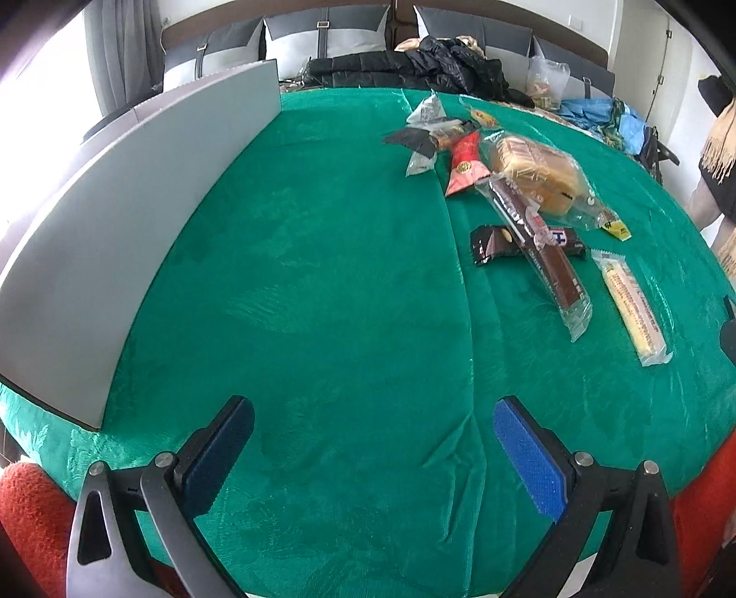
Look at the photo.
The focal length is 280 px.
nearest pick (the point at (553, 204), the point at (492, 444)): The point at (492, 444).
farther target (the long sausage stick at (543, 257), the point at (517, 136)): The point at (517, 136).
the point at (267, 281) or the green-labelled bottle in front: No green-labelled bottle in this image.
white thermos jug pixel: No white thermos jug in view.
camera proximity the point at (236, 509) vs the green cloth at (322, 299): The point at (236, 509).
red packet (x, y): (466, 163)
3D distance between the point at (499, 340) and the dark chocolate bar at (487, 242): 7cm.
